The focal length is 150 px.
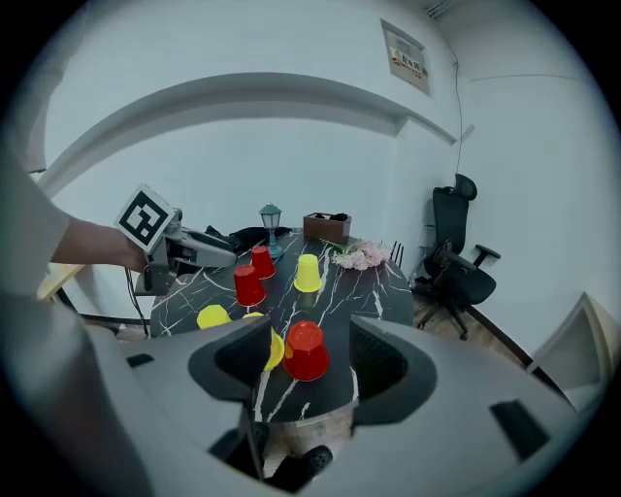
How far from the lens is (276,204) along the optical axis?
2.596 ft

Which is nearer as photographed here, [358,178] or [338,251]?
[338,251]

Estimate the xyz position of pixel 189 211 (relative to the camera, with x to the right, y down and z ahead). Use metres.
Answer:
(-0.659, -0.198, 0.658)

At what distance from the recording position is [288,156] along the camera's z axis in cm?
70.3

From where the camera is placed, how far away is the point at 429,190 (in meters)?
0.927

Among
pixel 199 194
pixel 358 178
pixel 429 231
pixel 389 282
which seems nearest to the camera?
pixel 389 282

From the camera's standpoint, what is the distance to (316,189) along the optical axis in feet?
2.695

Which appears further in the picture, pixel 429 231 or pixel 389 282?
pixel 429 231

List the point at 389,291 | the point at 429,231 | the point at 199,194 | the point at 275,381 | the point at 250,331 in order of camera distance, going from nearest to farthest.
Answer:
1. the point at 250,331
2. the point at 275,381
3. the point at 389,291
4. the point at 199,194
5. the point at 429,231

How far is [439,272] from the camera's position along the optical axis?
904mm

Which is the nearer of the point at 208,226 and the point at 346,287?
the point at 346,287

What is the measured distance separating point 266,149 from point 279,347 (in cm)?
82.5

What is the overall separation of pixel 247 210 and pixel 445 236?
1.396 metres

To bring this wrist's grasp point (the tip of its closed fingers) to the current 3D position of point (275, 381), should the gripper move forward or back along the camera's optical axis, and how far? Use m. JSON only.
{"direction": "forward", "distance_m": 0.067}

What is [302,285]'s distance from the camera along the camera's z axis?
36.3 cm

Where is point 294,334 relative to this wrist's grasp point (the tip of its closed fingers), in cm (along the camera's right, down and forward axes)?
(-1.3, 6.3, 7.0)

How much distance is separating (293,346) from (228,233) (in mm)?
785

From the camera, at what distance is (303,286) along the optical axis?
362 mm

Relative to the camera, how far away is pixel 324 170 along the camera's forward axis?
2.576ft

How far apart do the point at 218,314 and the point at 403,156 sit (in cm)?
121.3

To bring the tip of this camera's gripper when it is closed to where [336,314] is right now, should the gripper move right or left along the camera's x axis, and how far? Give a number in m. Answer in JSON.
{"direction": "right", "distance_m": 0.064}

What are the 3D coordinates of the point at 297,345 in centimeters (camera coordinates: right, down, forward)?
(-1.5, 12.3, 16.3)

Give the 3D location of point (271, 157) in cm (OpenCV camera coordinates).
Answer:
(-20.1, -46.8, 68.1)

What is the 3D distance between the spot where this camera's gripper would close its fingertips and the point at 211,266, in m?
0.180

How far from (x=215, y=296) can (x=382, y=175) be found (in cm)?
112.8

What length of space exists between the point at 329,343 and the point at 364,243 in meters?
0.318

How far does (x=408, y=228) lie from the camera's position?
1.034 meters
